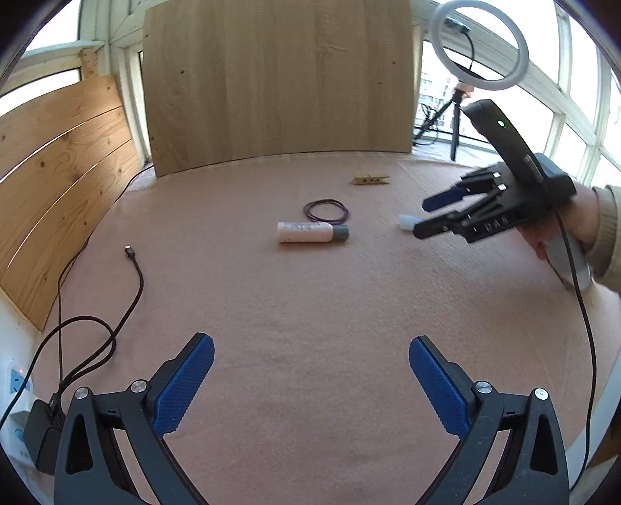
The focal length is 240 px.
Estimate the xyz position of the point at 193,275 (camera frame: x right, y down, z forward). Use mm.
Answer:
(-116, 10, 213)

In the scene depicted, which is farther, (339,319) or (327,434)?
(339,319)

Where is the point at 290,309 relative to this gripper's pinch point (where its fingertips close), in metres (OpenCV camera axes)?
(-0.017, 0.000, 0.059)

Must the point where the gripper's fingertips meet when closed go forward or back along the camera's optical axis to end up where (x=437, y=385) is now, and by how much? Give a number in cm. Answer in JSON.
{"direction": "back", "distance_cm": 5.6}

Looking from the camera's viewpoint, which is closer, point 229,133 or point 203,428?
point 203,428

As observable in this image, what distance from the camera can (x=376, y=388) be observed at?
5.66 inches

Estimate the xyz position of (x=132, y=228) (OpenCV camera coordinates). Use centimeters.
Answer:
(-26.0, -5.4, 27.3)

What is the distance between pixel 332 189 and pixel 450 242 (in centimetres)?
17.4

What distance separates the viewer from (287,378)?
150 millimetres

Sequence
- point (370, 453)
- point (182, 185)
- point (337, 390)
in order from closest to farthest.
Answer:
point (370, 453), point (337, 390), point (182, 185)

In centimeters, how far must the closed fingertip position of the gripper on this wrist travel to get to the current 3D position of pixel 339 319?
5.7

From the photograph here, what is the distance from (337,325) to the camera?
18.0cm

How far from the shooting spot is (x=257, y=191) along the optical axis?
321 millimetres

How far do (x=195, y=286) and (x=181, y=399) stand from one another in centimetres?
15.1

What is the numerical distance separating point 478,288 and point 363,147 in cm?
36.5

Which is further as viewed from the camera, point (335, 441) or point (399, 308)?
point (399, 308)

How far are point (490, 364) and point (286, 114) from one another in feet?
1.565

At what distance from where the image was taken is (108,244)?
25.1cm

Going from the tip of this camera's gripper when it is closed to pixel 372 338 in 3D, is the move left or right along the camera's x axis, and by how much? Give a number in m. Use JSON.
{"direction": "right", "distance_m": 0.046}

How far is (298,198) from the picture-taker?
30.5cm

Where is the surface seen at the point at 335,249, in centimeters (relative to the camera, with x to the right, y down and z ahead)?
(2.3, -1.6, 23.7)

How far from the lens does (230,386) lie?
14.4 centimetres

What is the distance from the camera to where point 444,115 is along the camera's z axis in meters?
0.509

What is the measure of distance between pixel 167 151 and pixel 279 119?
0.231 meters

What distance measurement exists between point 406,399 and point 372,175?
299mm

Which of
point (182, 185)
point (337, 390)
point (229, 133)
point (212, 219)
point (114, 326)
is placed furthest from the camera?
point (229, 133)

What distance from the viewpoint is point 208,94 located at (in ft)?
1.074
